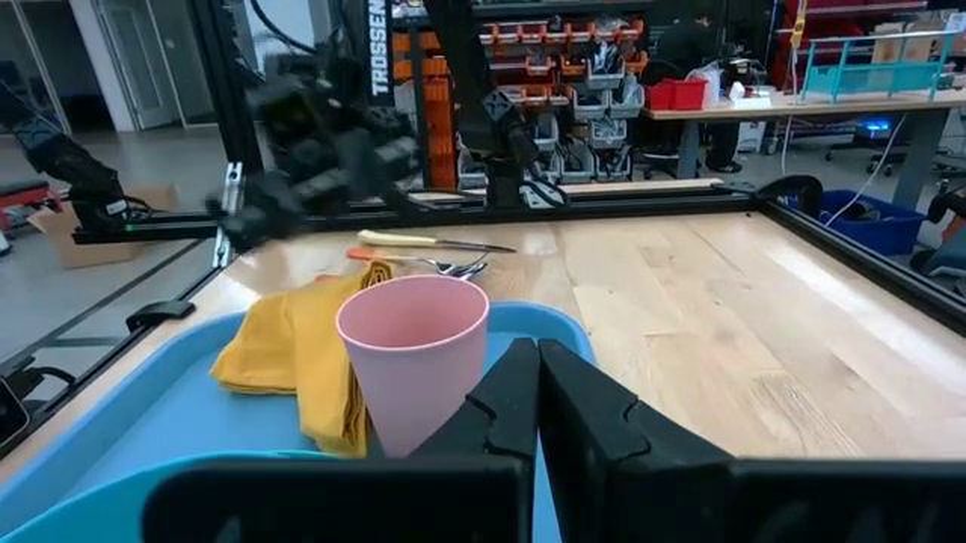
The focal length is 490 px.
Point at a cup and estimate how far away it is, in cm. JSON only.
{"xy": [411, 323], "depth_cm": 28.1}
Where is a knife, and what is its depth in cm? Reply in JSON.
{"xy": [373, 239], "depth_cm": 62.2}
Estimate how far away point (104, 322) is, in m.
2.024
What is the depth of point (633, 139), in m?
2.161
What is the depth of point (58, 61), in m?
4.269
